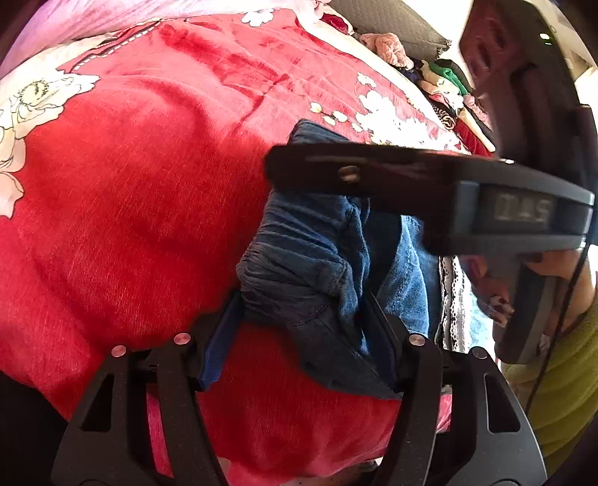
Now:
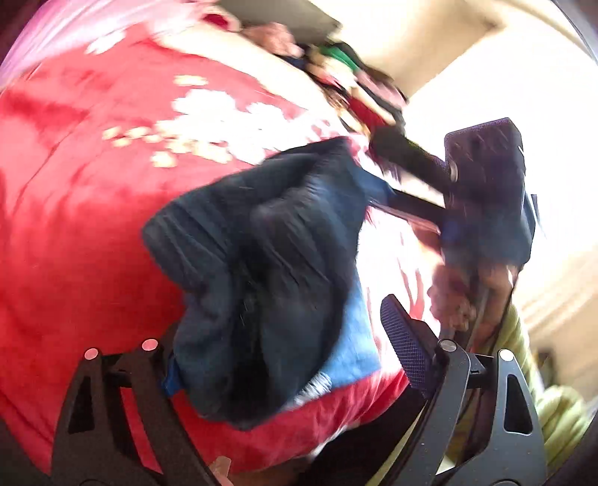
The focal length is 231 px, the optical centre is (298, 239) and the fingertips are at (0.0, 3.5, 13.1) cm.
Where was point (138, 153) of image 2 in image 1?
[348, 136]
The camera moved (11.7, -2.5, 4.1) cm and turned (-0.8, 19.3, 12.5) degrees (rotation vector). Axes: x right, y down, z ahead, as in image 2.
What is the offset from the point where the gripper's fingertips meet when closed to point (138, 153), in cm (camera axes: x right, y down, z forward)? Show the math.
In image 1: (348, 136)
Lens distortion: too large to triangulate
Estimated depth ≈ 18.3 cm
Right of the camera ≈ -16.4 cm
Down from the camera ≈ -8.8 cm
Offset = (right, down, depth) - fingertips = (-16.4, -8.8, 18.3) - (0.0, 3.5, 13.1) = (-16.4, -12.3, 5.2) cm
Between the fingers? no
